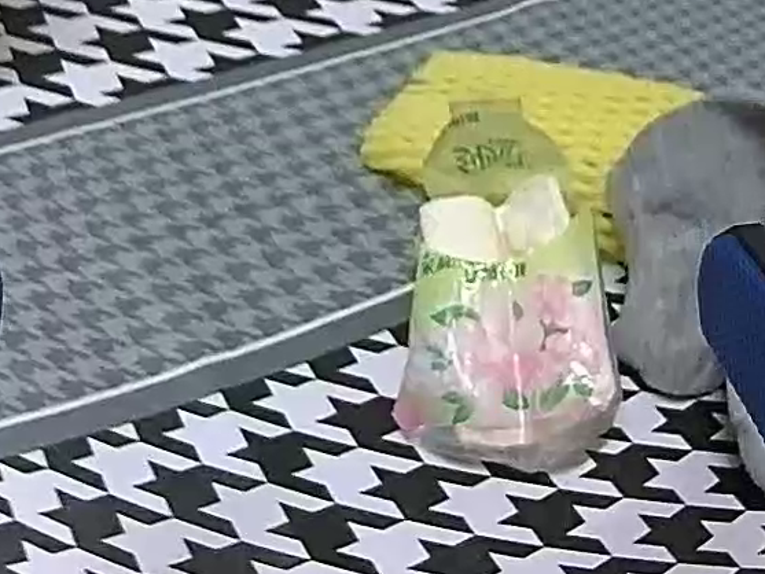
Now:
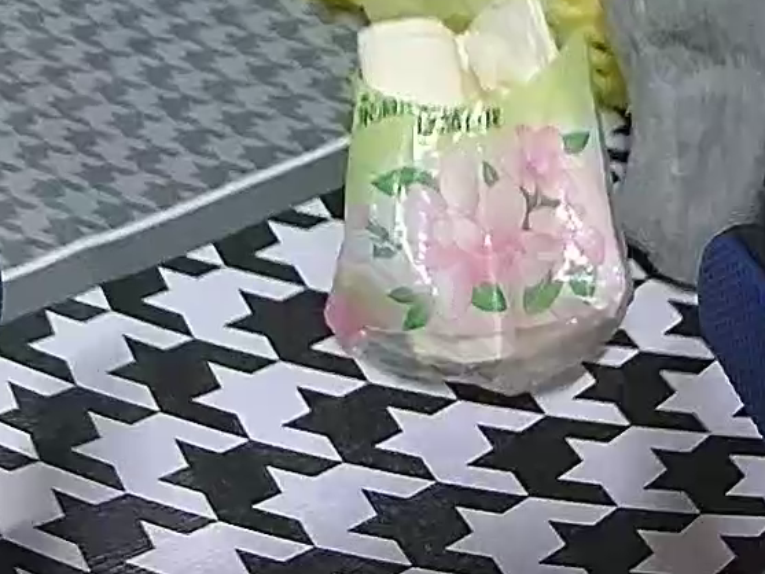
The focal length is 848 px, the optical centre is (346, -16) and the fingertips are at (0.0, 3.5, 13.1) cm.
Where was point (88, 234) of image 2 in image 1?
[209, 353]
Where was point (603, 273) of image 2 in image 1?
[599, 380]
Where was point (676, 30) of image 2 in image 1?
[664, 202]
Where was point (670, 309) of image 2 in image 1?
[656, 413]
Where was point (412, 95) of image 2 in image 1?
[461, 253]
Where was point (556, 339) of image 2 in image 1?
[565, 428]
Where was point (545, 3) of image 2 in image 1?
[563, 184]
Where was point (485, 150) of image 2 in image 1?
[514, 293]
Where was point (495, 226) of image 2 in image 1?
[521, 347]
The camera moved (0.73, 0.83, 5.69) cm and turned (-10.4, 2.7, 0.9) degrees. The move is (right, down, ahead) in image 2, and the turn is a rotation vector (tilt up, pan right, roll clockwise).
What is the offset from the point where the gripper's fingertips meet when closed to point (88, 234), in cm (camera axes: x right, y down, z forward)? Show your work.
In image 1: (209, 353)
Lens distortion: large, but it mostly cancels out here
Without the rotation = (209, 353) rotated by (10.4, -2.7, -0.9) degrees = (181, 186)
Disparity in x = 181 - 88 = 93 px
Pixels from centre = 181 - 346 = -165 px
Depth = (focal length · move right - pixels from centre · move ahead) / disparity = (848 · 0.73 - (-165) · 5.69) / 93 = (619.04 - (-938.85)) / 93 = 1557.89 / 93 = 16.8 cm
Right of the camera ≈ -5.5 cm
Down from the camera ≈ 5.3 cm
From the fingertips = (right, down, depth) - fingertips = (-5.5, 5.3, 16.8) - (0.0, 3.5, 13.1) = (-5.5, 1.8, 3.7) cm
Between the fingers? no
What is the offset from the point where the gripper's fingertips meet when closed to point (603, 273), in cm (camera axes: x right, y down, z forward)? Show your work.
In image 1: (599, 380)
Lens distortion: too large to triangulate
Depth ≈ 12.9 cm
Right of the camera ≈ 4.2 cm
Down from the camera ≈ 4.8 cm
From the fingertips = (right, down, depth) - fingertips = (4.2, 4.8, 12.9) - (0.0, 3.5, 13.1) = (4.2, 1.3, -0.2) cm
Between the fingers? maybe
